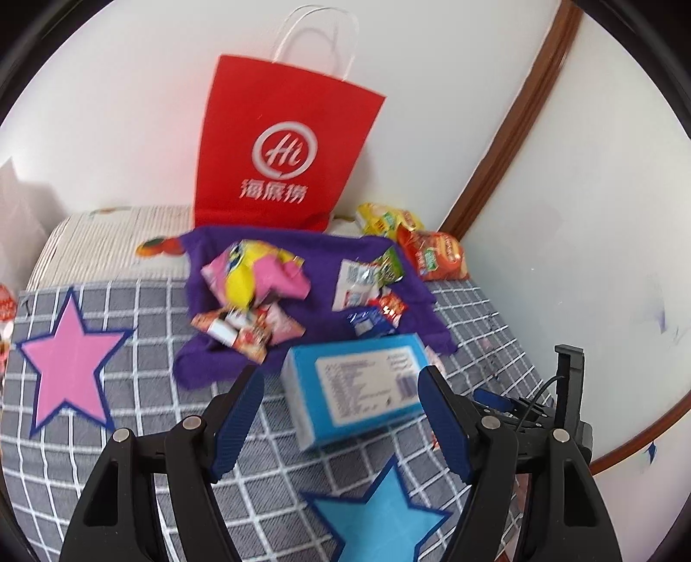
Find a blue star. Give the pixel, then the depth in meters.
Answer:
(376,519), 0.193 meters

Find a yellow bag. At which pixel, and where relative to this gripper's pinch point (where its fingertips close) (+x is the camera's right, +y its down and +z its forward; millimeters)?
[385,218], offset (89, -197, 377)

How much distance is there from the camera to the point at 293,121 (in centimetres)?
27.2

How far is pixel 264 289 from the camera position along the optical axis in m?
0.228

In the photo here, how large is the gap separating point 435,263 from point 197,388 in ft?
1.475

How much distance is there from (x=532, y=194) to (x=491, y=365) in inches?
18.80

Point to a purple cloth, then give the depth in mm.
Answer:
(311, 260), 407 mm

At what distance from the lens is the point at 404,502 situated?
8.38 inches

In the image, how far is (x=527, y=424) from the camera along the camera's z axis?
19.3 cm

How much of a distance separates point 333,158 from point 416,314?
0.266m

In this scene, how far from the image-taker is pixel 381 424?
9.03 inches

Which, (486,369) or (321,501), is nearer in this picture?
(321,501)

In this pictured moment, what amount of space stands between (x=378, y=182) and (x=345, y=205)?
9.4 centimetres

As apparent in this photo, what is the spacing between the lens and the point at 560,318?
0.498m

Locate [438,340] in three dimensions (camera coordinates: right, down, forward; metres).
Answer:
(0.140, 0.057, 0.358)

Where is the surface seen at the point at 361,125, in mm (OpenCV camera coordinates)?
(29, -240, 306)

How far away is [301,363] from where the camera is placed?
0.745 ft

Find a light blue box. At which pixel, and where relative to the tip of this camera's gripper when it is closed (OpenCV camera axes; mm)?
[359, 385], offset (17, 42, 103)

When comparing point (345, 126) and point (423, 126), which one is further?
point (423, 126)

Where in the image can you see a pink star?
[69, 363]

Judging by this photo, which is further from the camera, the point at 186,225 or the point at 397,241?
the point at 397,241

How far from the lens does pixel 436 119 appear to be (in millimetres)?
458

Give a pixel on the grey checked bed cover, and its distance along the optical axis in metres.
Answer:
(155, 389), 0.203 metres
